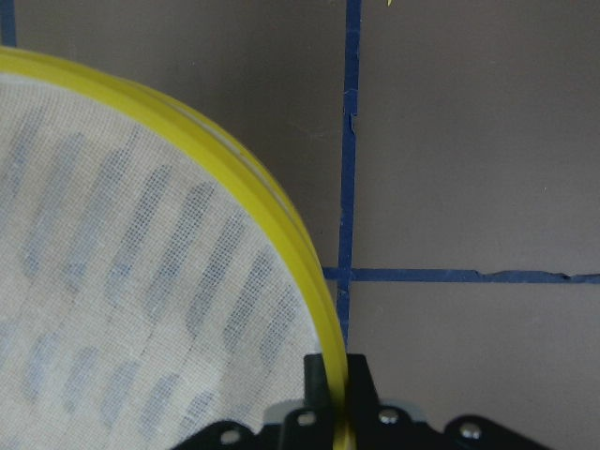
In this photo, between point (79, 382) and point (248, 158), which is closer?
point (248, 158)

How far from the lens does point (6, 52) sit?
121mm

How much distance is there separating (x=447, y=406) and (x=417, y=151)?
8.18 inches

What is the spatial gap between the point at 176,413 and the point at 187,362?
0.071 ft

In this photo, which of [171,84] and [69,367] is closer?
[69,367]

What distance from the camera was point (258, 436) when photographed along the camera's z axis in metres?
0.114

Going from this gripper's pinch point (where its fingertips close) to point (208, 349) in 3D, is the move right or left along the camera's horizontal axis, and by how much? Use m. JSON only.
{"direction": "left", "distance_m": 0.047}

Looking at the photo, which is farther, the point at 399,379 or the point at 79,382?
the point at 399,379

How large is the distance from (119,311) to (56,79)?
0.082 m

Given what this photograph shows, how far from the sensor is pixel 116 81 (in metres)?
0.124

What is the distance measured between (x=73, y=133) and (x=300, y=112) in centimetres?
18.9

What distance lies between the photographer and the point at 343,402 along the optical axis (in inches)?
5.40

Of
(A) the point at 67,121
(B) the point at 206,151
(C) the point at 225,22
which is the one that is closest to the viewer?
(B) the point at 206,151

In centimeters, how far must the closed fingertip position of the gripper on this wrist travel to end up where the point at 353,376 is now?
2.3

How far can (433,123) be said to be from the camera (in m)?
0.315

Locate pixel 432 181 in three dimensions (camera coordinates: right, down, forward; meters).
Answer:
(0.097, -0.032, 0.322)

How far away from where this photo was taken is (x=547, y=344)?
347 mm

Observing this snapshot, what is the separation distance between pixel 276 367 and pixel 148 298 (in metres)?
0.053

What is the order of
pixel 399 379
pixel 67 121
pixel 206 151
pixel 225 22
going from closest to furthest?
pixel 206 151, pixel 67 121, pixel 225 22, pixel 399 379

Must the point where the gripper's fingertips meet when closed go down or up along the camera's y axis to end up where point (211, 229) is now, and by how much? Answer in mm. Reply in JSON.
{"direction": "up", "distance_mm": 56}

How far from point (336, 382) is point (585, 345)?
308mm

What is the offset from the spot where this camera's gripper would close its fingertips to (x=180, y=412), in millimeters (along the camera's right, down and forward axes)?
(-58, 14, 6)

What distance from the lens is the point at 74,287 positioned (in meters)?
0.157

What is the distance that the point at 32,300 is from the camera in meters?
0.157

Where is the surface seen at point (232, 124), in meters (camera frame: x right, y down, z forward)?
(-0.049, -0.072, 0.311)

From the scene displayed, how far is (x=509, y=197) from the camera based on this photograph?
0.326 metres

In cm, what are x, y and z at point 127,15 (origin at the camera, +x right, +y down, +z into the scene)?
(-11.9, -14.3, 29.6)
